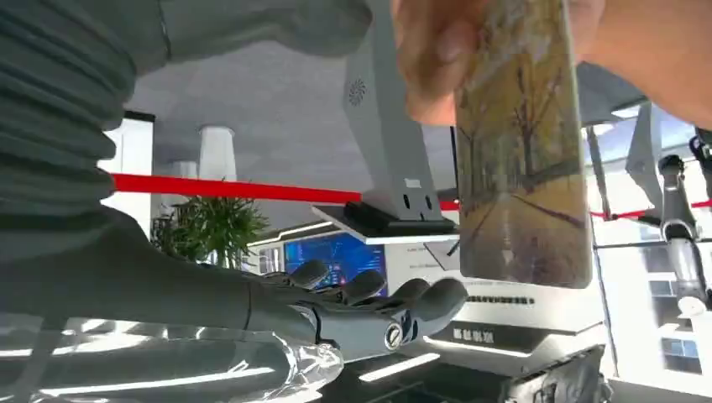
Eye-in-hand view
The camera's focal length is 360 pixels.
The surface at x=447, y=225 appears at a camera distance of 4.0ft.
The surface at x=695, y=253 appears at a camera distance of 4.6ft.
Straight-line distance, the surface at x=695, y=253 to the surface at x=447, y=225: 3.4ft.
